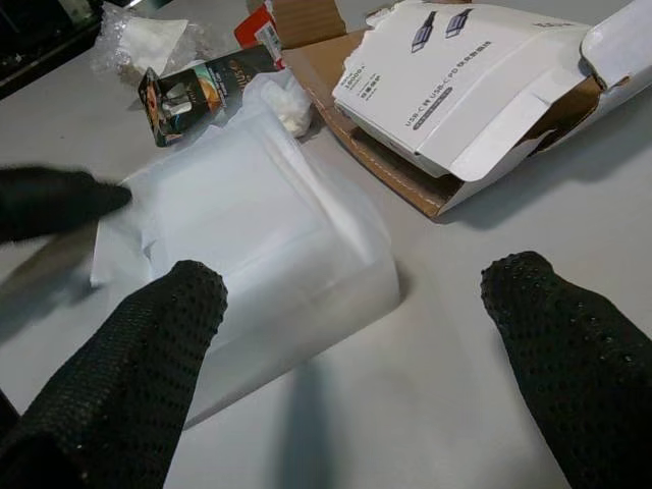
What is the distance between the camera and the surface at (252,40)? (in inches) Answer: 12.7
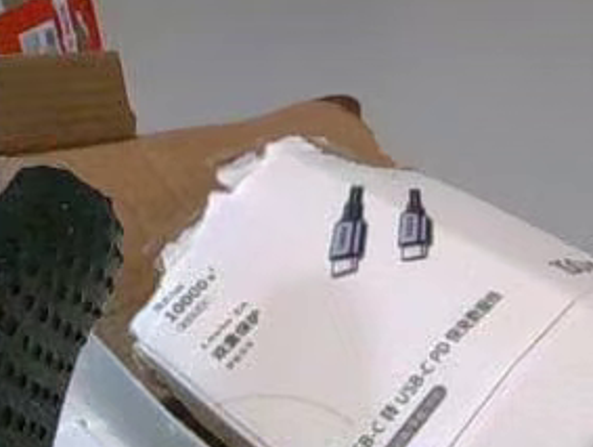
What is the distance between the camera and the surface at (225,227)? (in inches) Answer: 8.3
